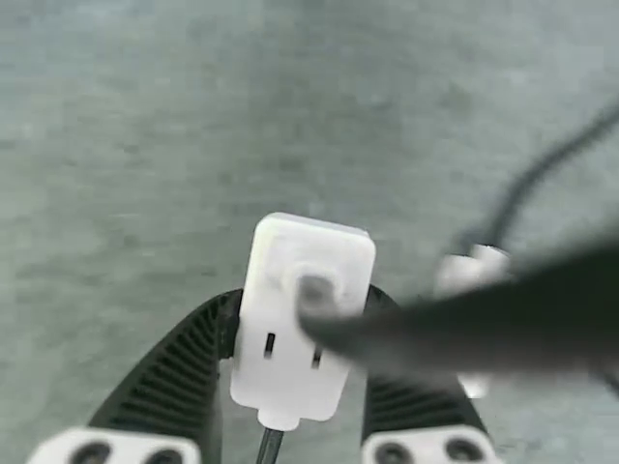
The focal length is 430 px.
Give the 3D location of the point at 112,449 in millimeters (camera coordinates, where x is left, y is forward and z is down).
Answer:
(34, 71, 36)

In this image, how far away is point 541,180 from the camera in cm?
18.6

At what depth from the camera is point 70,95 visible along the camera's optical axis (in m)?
0.16

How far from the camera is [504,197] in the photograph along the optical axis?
185 mm

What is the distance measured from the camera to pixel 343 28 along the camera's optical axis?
0.568 feet

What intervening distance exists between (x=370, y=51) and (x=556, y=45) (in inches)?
3.11

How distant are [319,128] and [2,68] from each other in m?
0.12

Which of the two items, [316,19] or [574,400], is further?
[574,400]

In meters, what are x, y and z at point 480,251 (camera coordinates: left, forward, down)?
(-0.068, 0.183, 0.008)

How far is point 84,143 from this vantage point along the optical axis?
0.17 meters

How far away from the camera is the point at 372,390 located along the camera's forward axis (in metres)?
0.09

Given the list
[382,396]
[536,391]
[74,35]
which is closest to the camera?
[382,396]

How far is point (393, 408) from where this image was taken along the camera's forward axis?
8.6cm

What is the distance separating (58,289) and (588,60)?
235mm

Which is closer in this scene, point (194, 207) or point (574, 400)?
point (194, 207)

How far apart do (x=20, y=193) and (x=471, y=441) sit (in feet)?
0.57

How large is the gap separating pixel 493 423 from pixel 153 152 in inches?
7.22

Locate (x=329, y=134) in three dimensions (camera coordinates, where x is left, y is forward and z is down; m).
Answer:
(-0.004, 0.176, -0.039)

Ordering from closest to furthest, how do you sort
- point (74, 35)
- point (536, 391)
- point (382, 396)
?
point (382, 396) → point (74, 35) → point (536, 391)

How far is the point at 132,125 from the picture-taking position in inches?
6.60

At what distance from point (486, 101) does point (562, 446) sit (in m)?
0.16

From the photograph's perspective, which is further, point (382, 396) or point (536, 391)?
point (536, 391)

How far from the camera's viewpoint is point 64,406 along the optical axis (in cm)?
17.2
